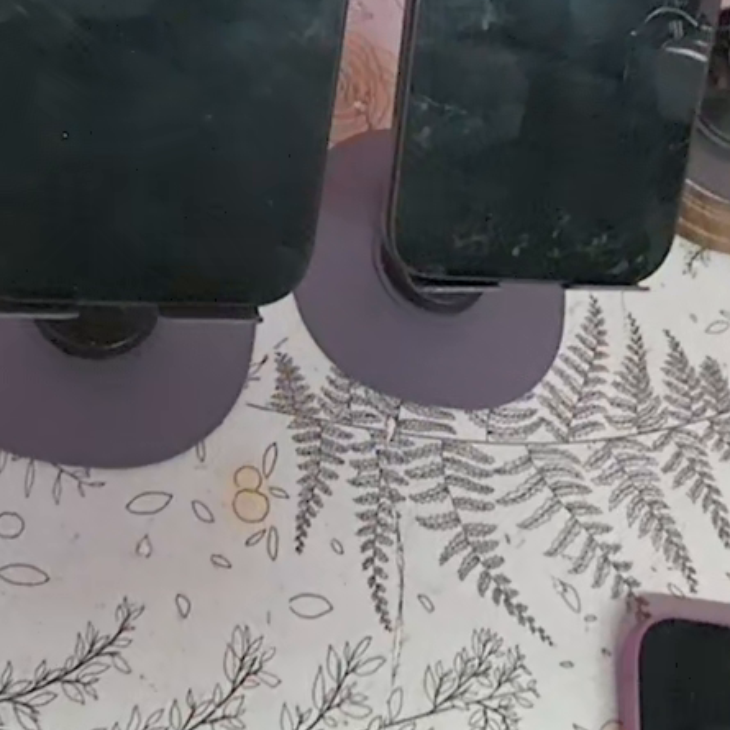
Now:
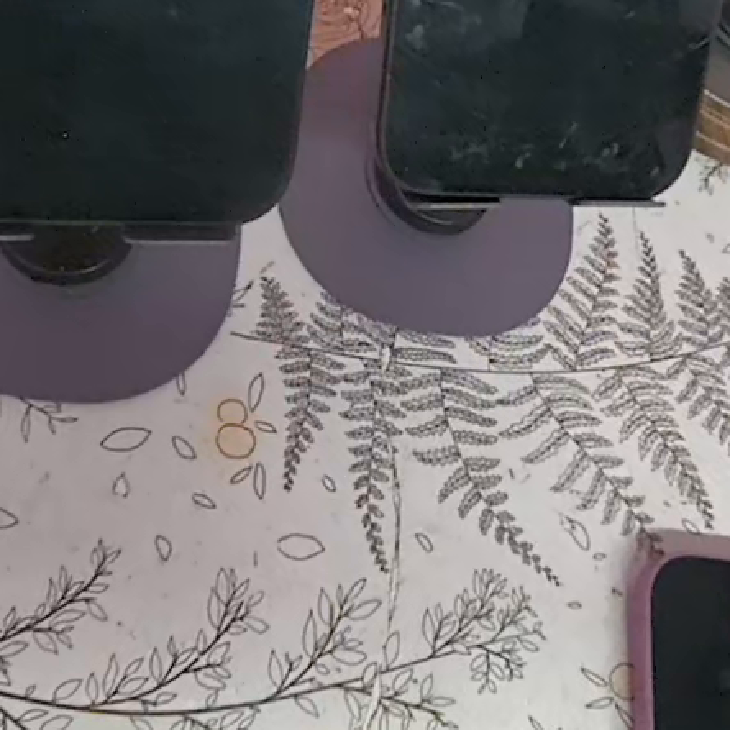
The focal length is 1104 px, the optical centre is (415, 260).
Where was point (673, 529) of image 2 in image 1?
[659, 592]
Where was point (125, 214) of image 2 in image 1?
[160, 295]
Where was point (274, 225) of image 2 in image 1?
[290, 305]
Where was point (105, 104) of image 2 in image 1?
[146, 197]
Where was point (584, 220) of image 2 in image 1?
[576, 302]
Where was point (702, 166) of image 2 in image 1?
[686, 251]
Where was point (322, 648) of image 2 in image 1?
[330, 702]
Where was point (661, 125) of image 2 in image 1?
[648, 214]
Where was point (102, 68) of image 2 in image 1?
[144, 165]
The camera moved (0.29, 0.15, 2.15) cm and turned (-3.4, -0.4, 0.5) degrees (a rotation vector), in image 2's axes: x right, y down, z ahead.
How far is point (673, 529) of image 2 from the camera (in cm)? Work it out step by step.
In image 1: (659, 592)
Lens distortion: small, but non-square pixels can throw off triangulation
Depth by eye ≈ 28.1 cm
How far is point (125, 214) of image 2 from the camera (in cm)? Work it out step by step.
In image 1: (160, 295)
Lens distortion: small
Without the rotation = (160, 295) rotated by (3.4, 0.4, -0.5) degrees = (168, 232)
Shift in x = 168 − 125 = 43 px
Pixels from centre = 168 − 415 = -247 px
Depth = (focal length × move right − pixels from centre × move ahead) / shift = (1104 × 0.29 − (-247) × 2.15) / 43 = (320.16 − (-531.05)) / 43 = 851.21 / 43 = 19.8 cm
